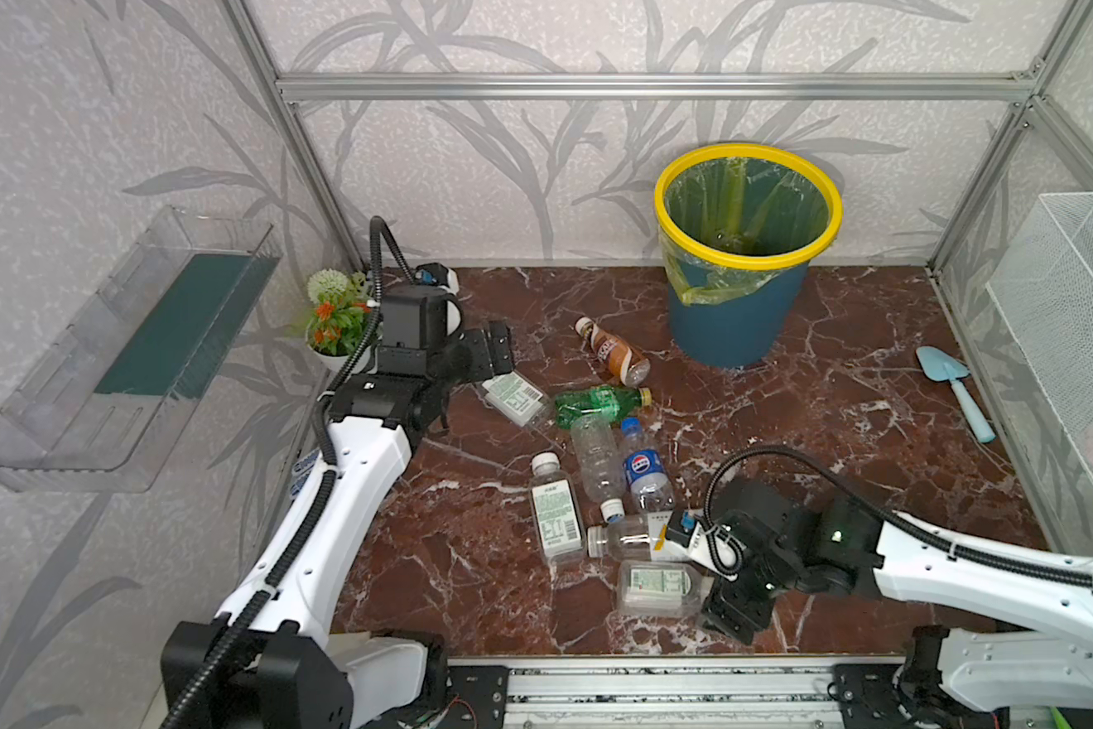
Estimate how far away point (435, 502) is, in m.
0.922
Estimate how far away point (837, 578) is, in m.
0.548
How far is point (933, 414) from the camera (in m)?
1.022
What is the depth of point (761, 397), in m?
1.045
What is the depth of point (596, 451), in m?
0.912
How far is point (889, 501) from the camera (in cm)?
92.5
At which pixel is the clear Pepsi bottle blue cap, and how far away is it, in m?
(644, 466), 0.895 m
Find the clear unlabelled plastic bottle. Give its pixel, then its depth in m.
(597, 439), 0.928 m
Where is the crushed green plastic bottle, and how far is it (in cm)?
(597, 399), 99.6 cm
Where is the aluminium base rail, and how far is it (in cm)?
(864, 688), 75.4 cm
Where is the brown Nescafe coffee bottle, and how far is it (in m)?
(614, 360), 1.028 m
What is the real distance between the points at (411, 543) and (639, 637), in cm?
35.0
